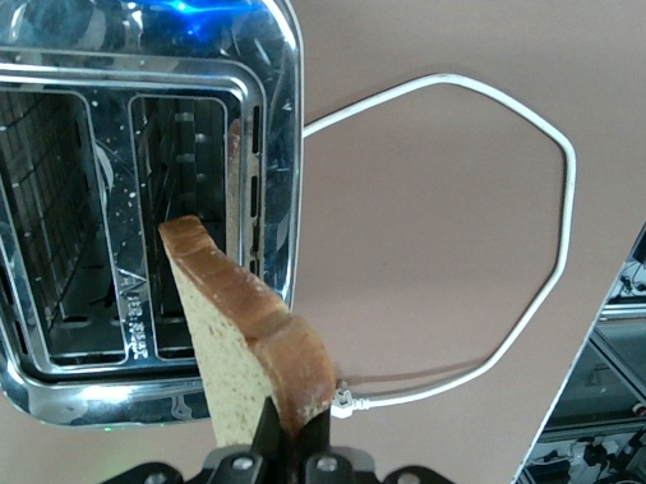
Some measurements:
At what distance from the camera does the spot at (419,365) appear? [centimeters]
56.5 centimeters

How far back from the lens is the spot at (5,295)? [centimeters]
23.0 centimeters

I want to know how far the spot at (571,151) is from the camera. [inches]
17.7 inches

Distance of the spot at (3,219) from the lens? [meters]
0.208 meters

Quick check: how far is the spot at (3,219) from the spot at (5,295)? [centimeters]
4.3 centimeters

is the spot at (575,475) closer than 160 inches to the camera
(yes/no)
Yes

